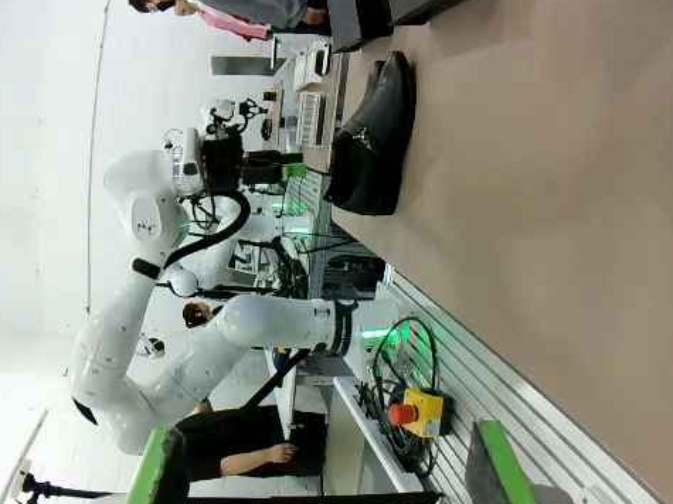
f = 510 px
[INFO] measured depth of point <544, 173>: 453 millimeters
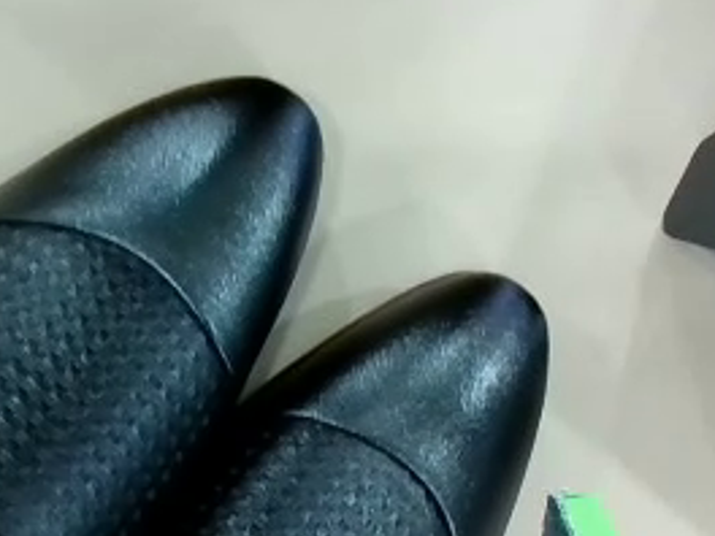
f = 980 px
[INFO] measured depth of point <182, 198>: 227 millimeters
